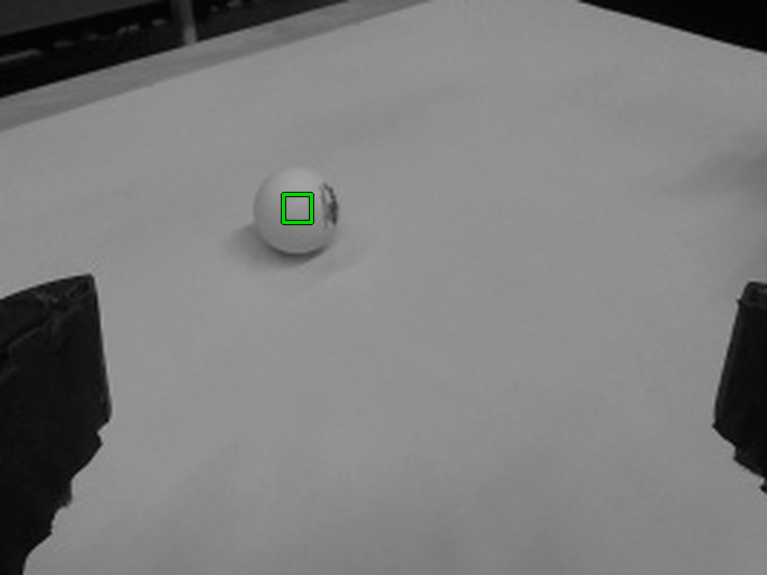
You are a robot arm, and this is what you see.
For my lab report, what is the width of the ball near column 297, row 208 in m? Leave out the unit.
0.037
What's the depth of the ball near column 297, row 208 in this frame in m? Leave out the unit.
0.274
